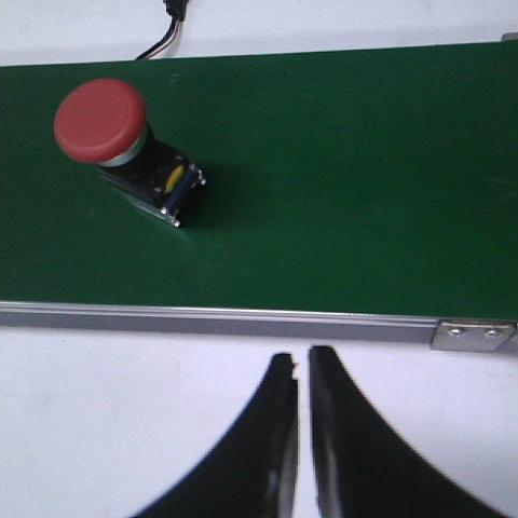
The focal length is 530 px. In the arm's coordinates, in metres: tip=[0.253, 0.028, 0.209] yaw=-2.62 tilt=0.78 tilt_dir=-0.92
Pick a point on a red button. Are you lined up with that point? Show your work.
Red button: pixel (100, 118)
Where the gripper would land, going straight down: (347, 435)
Offset right in the picture ≈ -0.083 m
Offset up in the picture ≈ 0.110 m
Picture right, in the arm's axes = (cos(yaw), sin(yaw)) = (cos(-2.62), sin(-2.62)) = (-0.867, -0.498)
Picture up, in the arm's axes = (-sin(yaw), cos(yaw)) = (0.498, -0.867)
Move = offset right × picture right + offset up × picture up = -0.083 × (-0.867, -0.498) + 0.110 × (0.498, -0.867) = (0.127, -0.054) m
Target = tip + move = (0.253, 0.028) + (0.127, -0.054) = (0.380, -0.026) m
Length of the move = √(0.127² + (-0.054)²) = 0.138 m
Lined up (within 0.02 m)? 0.138 ≥ 0.02, so no
